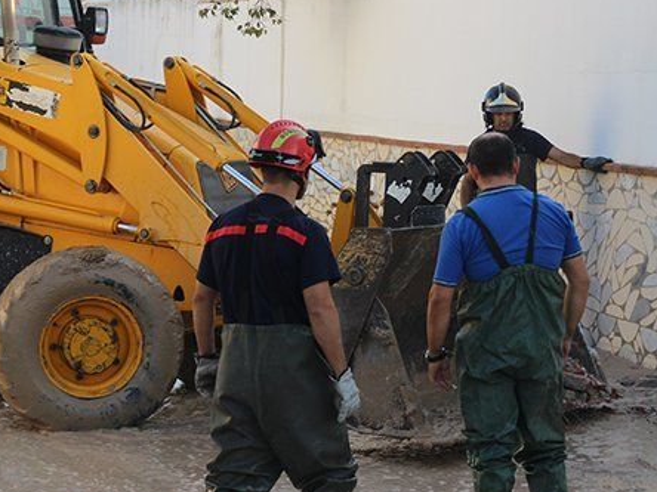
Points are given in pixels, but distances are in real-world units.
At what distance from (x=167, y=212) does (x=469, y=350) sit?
293 centimetres

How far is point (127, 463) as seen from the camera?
7.88m

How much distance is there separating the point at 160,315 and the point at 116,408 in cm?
56

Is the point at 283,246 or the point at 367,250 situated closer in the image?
the point at 283,246

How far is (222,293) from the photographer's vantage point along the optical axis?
5934 millimetres

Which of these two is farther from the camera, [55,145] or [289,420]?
[55,145]

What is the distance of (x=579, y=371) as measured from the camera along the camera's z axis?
8242 mm

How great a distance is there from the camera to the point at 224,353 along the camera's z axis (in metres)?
5.89

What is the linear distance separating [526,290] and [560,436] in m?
0.63

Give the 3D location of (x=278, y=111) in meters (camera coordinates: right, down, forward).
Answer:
(-0.53, -1.45, 16.48)

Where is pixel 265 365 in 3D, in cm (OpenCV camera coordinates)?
(-24, 45, 580)

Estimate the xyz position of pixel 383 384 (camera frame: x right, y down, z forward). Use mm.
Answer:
(282, 706, 7762)

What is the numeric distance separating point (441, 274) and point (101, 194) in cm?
322

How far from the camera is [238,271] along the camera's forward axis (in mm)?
5859

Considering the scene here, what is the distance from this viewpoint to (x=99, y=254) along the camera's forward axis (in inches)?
333

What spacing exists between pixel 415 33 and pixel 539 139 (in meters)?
3.92

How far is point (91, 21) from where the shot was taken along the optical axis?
10378 mm

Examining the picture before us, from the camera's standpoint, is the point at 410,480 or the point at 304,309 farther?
the point at 410,480

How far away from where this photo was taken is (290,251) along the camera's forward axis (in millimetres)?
5784

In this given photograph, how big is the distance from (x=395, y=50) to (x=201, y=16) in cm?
465

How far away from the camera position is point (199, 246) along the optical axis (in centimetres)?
862
